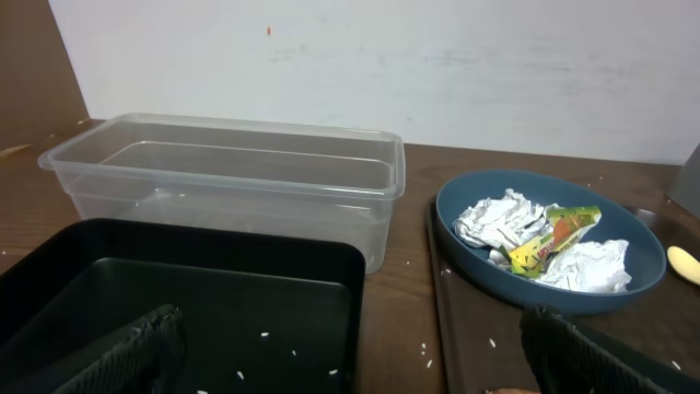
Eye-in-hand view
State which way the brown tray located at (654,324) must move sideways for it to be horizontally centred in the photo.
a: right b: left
b
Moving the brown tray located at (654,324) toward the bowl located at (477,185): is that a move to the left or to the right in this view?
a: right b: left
b
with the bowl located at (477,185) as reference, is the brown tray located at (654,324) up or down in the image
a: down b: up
a
